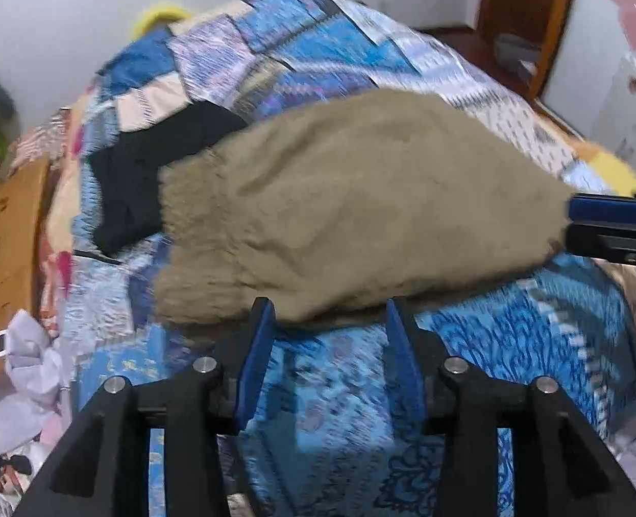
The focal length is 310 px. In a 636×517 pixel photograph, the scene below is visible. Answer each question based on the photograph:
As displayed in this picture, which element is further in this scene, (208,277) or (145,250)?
(145,250)

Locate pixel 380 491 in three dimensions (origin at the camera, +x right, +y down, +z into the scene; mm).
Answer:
(26, 107, 112)

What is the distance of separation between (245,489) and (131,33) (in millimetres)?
1632

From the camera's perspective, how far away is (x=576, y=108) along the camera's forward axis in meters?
0.937

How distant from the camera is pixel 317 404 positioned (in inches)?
5.71

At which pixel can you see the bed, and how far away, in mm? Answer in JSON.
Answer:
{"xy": [483, 332], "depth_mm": 151}

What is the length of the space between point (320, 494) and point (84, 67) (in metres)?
1.695

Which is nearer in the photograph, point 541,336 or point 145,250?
point 541,336

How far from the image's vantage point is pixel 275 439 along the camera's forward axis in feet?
0.452

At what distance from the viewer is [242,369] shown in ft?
0.269

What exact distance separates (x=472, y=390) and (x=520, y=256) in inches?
4.94

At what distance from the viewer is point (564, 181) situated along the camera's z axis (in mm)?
317

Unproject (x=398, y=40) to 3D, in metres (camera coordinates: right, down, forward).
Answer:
(0.160, -0.436, 0.506)

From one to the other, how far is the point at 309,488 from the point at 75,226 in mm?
420

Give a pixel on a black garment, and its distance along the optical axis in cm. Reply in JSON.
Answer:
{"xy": [136, 184], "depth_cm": 40.1}

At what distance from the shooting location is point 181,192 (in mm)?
224

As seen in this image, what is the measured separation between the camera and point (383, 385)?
145mm

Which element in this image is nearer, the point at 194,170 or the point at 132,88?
the point at 194,170

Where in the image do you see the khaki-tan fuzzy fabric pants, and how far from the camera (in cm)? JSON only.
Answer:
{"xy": [356, 204], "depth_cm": 17.2}

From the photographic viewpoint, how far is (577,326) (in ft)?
0.445
